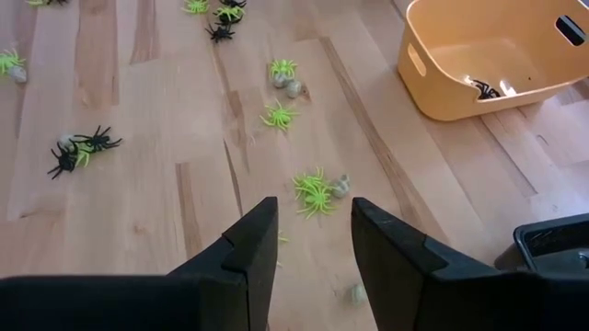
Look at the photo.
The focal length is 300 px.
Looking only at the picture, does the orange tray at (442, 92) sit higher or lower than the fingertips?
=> Higher.
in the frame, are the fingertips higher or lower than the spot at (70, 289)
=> Higher.
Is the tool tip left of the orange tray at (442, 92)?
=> yes
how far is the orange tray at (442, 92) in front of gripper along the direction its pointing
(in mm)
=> Roughly 141 millimeters.
